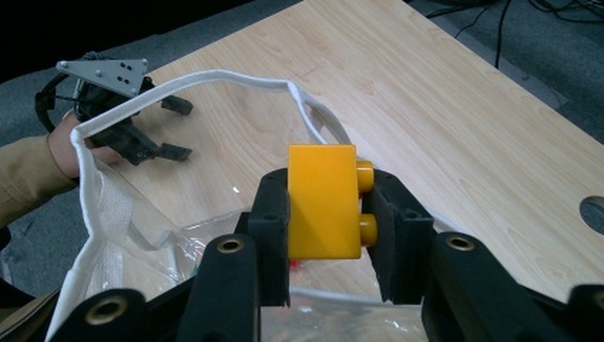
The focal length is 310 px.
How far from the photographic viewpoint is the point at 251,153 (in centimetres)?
42.1

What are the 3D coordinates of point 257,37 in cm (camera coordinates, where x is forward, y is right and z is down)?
(52.9, -7.6, -22.8)

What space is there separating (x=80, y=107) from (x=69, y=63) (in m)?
0.063

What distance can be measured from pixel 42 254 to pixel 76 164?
920 mm

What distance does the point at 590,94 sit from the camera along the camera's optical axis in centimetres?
117.8

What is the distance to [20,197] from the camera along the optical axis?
1.253 feet

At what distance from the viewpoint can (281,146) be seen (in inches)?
16.66

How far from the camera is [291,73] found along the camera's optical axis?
1.594 ft

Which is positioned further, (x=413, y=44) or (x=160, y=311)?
(x=413, y=44)

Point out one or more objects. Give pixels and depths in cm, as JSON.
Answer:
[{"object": "yellow brick", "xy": [322, 200], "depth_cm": 9.2}, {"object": "bag", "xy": [114, 214], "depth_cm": 23.8}]

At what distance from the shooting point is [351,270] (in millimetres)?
341

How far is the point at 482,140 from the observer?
407mm

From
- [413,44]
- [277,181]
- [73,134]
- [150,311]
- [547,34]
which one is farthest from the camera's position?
[547,34]

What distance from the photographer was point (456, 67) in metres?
0.468

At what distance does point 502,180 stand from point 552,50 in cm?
132.7

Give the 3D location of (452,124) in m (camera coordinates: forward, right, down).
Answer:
(0.421, 0.206, -0.063)

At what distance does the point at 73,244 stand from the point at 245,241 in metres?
1.261

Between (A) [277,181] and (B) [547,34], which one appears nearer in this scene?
(A) [277,181]
